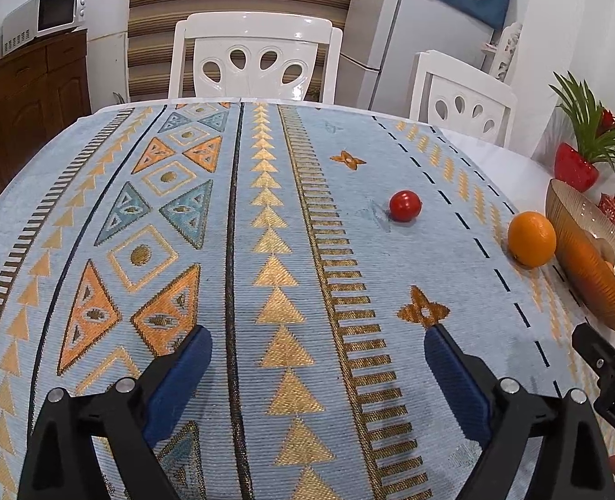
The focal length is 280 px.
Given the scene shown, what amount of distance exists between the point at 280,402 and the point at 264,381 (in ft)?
0.045

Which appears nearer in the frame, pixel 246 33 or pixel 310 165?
pixel 310 165

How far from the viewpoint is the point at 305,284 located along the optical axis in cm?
17.8

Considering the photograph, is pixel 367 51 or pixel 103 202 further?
pixel 367 51

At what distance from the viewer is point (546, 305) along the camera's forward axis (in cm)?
19.8

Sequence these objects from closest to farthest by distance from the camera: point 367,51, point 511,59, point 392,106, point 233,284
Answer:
point 233,284 → point 511,59 → point 367,51 → point 392,106

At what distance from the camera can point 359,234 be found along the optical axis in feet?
0.722

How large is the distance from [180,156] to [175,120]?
11.8cm

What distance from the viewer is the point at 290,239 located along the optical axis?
205 millimetres

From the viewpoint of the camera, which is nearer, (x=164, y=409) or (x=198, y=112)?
(x=164, y=409)

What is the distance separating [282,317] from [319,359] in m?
0.033

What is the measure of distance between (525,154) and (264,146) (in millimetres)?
799

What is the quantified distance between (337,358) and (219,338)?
0.214ft

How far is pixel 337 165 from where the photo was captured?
296 millimetres

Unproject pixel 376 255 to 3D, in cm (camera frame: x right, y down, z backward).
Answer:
(5.2, 0.4, -20.7)

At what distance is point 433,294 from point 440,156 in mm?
285

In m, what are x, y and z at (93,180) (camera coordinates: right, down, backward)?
(-0.221, -0.071, -0.221)

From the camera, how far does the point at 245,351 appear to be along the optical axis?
0.141 metres

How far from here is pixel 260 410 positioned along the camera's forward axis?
0.392 feet

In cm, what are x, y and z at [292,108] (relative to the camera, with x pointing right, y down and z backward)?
(-2.5, -22.7, -41.1)

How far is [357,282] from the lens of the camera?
7.32 inches

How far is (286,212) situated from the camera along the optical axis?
226mm

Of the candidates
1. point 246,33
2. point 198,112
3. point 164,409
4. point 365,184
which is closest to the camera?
point 164,409
